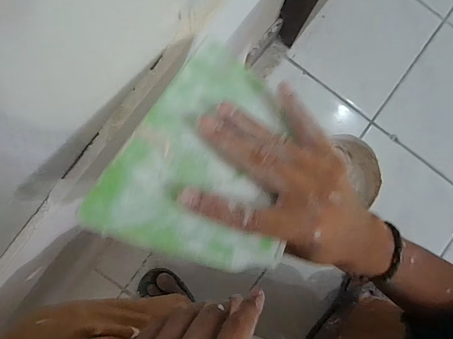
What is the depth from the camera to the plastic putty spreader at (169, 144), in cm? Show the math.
Opposite edges: (212, 44), (212, 268)
Real size across the line of sight ≈ 16.1 cm
Apparent size = 268 - 44 = 224 px
Focal length ≈ 310 px
Depth = focal length · real size / apparent size = 310 · 16.1 / 224 = 22.3 cm
